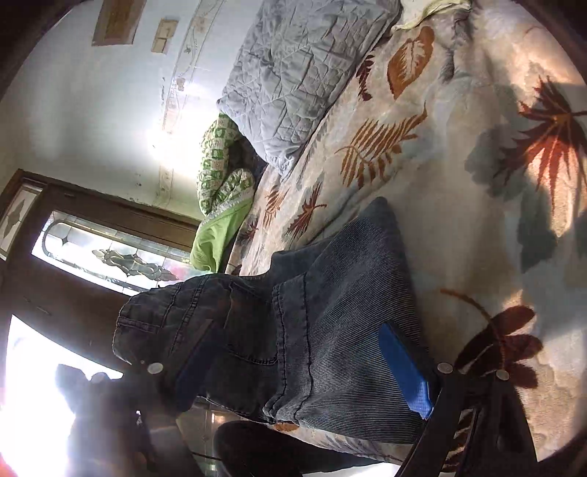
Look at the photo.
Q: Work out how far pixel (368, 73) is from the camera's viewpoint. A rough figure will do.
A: Looks like 0.29 meters.
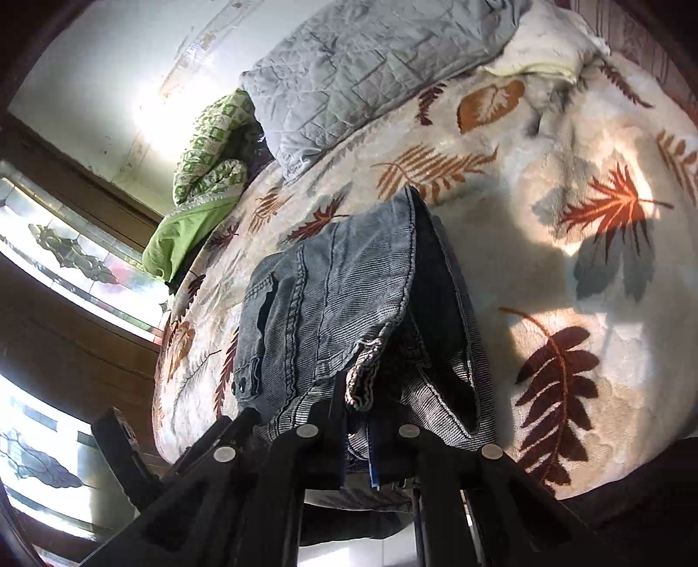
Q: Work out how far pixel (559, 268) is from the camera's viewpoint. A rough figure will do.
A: Looks like 0.14 meters.
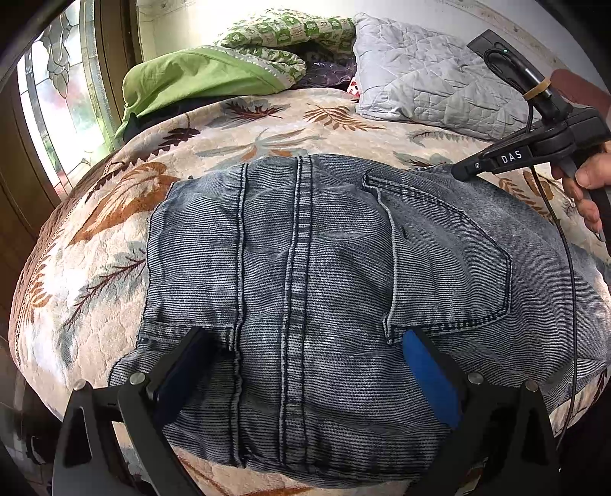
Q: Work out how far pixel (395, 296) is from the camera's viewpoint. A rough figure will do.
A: Looks like 0.10 meters.
